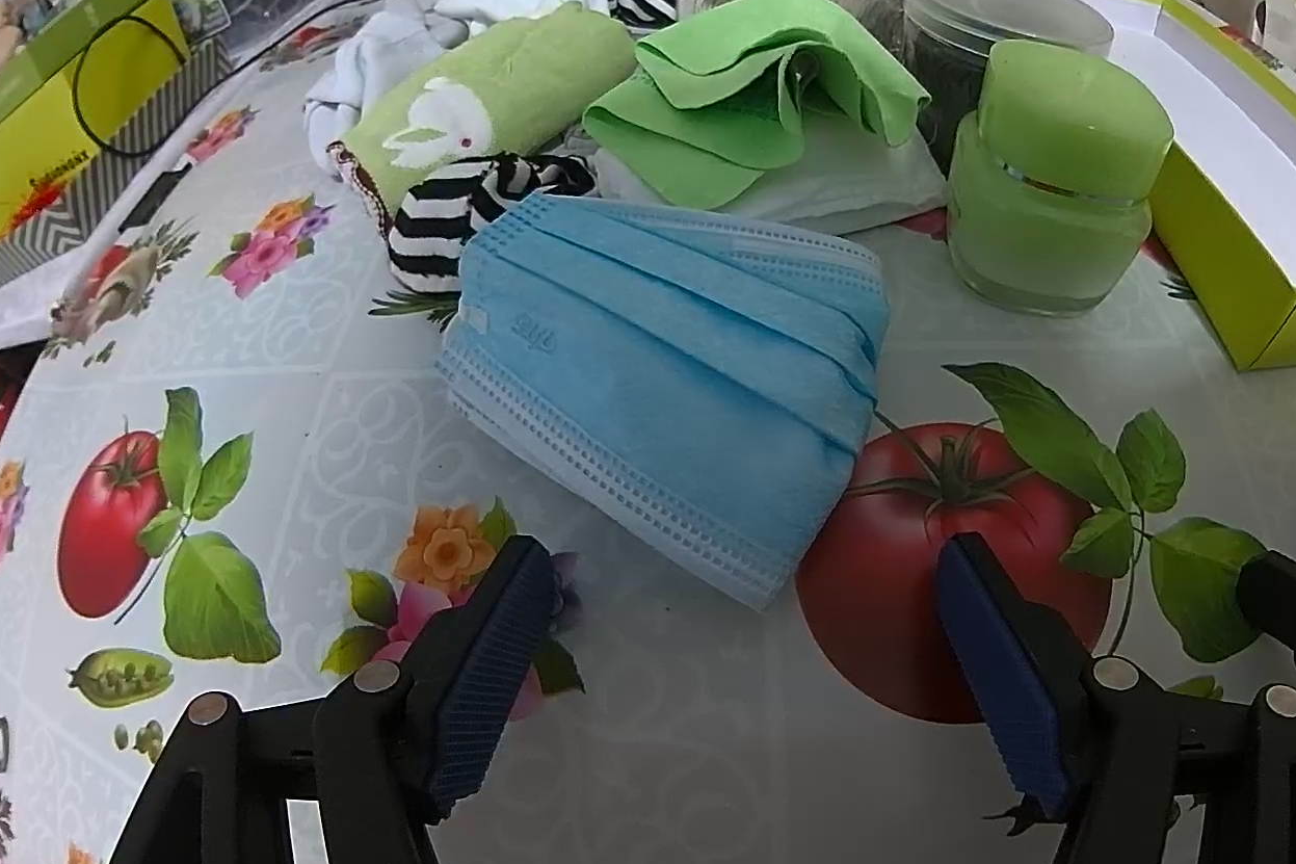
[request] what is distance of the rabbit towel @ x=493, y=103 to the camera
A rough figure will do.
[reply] 0.19 meters
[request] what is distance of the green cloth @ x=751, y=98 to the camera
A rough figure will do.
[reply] 0.16 meters
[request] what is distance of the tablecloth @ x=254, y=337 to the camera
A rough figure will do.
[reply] 0.17 meters
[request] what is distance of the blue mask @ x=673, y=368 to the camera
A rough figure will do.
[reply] 0.11 meters
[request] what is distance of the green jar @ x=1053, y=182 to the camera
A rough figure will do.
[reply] 0.13 meters
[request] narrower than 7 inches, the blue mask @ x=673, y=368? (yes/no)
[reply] yes
